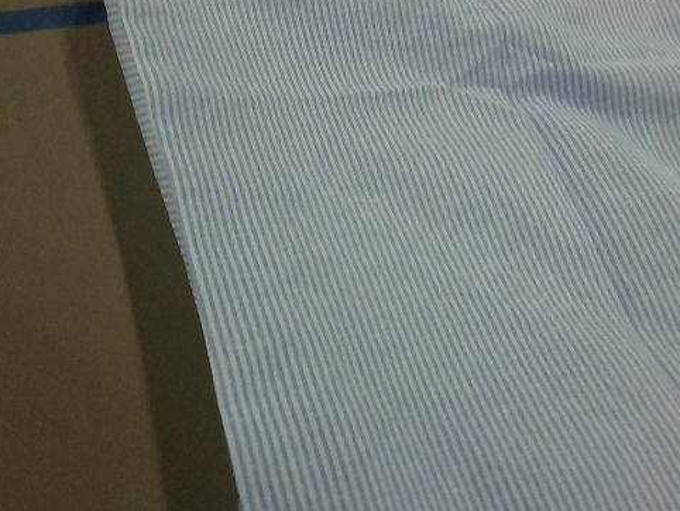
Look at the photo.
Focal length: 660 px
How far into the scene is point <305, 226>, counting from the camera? roughly 7.9 in
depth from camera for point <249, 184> roughly 8.0 in
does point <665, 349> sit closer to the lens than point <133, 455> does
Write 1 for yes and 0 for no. 0
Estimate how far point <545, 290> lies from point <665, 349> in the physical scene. roughly 1.7 in
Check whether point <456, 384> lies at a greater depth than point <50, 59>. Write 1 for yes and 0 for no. 0
